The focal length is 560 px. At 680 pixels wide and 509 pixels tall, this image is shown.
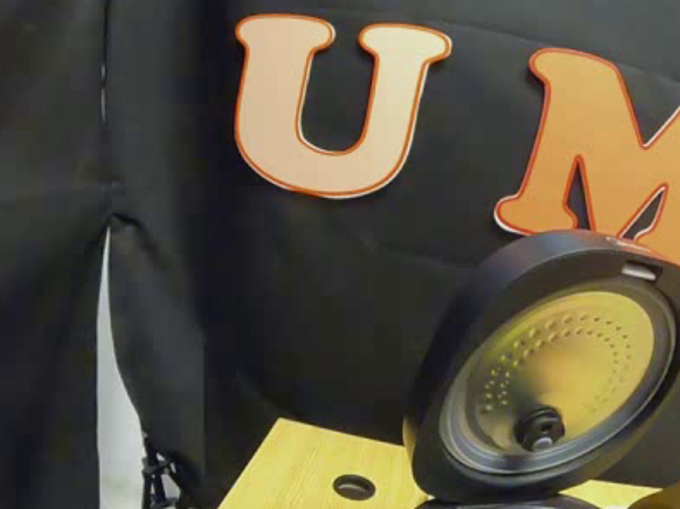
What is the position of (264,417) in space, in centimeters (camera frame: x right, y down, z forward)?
(-14.6, 35.0, 100.0)

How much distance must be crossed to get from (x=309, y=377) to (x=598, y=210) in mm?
556

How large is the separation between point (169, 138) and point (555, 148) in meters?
0.614

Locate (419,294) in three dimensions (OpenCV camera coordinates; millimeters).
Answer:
(118, 67, 813)

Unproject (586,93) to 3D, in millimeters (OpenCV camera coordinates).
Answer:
(341, -266, 692)

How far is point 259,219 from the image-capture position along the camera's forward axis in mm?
883

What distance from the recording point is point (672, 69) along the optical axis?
2.150 ft

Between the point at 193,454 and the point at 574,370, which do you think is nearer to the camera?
the point at 574,370

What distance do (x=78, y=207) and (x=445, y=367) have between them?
69.7cm

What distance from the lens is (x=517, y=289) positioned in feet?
1.055

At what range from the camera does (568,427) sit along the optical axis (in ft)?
1.354

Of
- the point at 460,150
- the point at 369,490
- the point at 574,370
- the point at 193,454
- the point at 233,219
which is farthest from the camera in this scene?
the point at 193,454

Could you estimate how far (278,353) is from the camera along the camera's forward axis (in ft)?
3.039

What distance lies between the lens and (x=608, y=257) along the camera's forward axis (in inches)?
12.62

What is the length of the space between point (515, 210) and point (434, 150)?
0.150 metres

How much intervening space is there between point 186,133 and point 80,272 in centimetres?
32.1

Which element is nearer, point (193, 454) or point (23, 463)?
point (23, 463)

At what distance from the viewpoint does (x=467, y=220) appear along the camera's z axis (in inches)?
30.38

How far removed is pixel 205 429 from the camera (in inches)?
41.82

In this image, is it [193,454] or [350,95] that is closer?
[350,95]

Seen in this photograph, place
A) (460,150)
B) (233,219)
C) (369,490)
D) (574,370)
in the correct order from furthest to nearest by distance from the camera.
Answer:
(233,219)
(460,150)
(369,490)
(574,370)

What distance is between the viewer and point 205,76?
881 mm

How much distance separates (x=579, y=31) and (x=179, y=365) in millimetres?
946
